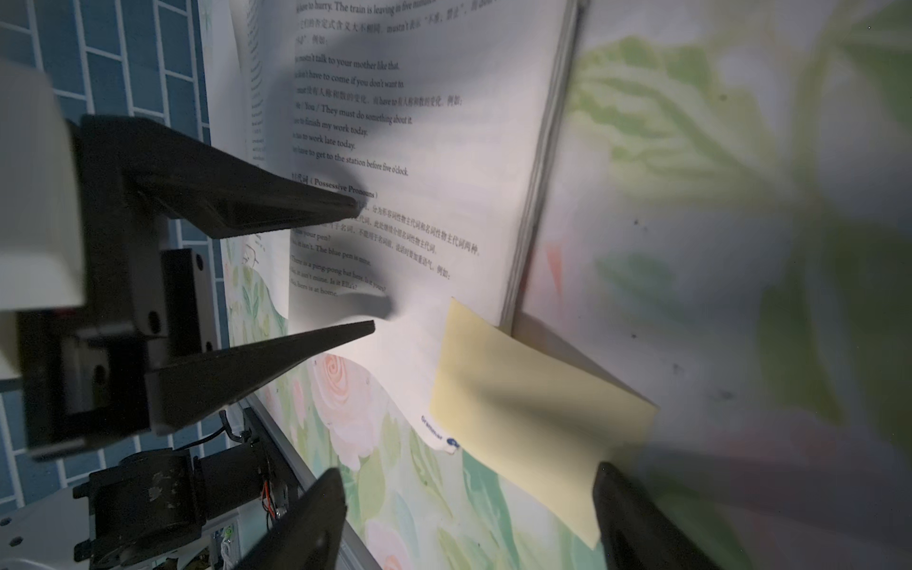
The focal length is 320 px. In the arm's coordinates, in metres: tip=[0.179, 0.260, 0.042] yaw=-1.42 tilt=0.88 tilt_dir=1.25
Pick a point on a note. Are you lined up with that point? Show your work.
Note: at (542, 401)
Going straight down, the gripper lands at: (524, 437)
Error right in the picture ≈ 0.007 m
Error up in the picture ≈ 0.015 m
Picture right, in the arm's axes = (cos(yaw), sin(yaw)) = (cos(-1.42), sin(-1.42)) = (0.150, -0.989)
Picture up, in the arm's axes = (-sin(yaw), cos(yaw)) = (0.989, 0.150)
Move = error right × picture right + error up × picture up = 0.007 × (0.150, -0.989) + 0.015 × (0.989, 0.150) = (0.016, -0.005) m
Target = tip + move = (0.179, 0.260) + (0.016, -0.005) = (0.195, 0.255) m
Length of the move = √(0.016² + (-0.005)²) = 0.017 m
Lined up (within 0.02 m)? 0.017 < 0.02, so yes
